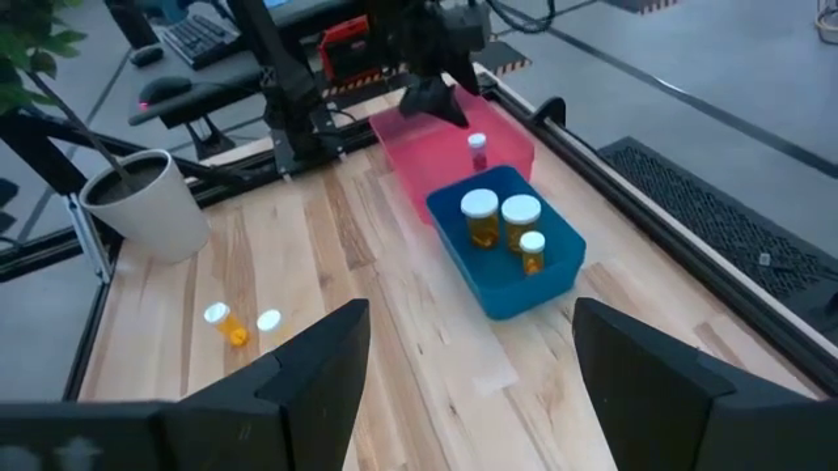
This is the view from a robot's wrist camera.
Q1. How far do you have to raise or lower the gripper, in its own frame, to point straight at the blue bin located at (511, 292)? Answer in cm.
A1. It's 15.7 centimetres down.

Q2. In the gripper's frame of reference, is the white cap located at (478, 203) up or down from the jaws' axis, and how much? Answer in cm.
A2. Shift 9.1 centimetres down.

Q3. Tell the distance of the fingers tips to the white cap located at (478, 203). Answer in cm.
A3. Estimated at 43.1 centimetres.

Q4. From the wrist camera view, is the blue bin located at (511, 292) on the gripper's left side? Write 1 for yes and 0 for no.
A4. 0

